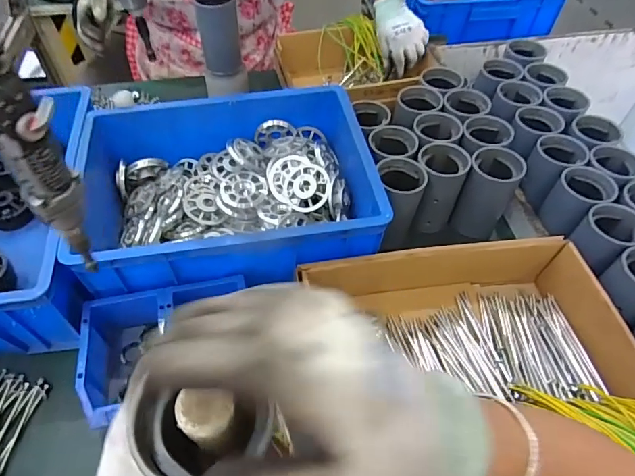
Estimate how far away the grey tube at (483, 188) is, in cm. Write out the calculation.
Opposite edges: (503, 147), (470, 241)
Real size ≈ 15.7 cm
Size in the image = sqrt((503 - 470)^2 + (241 - 147)^2) = 100 px
Focal length ≈ 430 px
Distance from the camera = focal length * real size / size in the image = 430 * 15.7 / 100 = 67.5 cm
